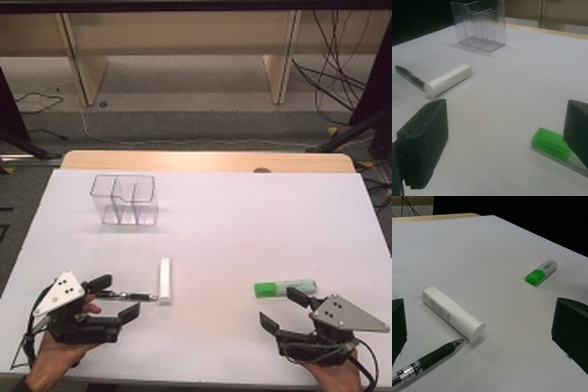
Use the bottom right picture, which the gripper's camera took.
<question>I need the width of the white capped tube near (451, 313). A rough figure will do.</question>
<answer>Roughly 24 millimeters.</answer>
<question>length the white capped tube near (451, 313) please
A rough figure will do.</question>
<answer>90 millimeters or so.</answer>
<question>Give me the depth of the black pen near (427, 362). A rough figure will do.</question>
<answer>Close to 165 millimeters.</answer>
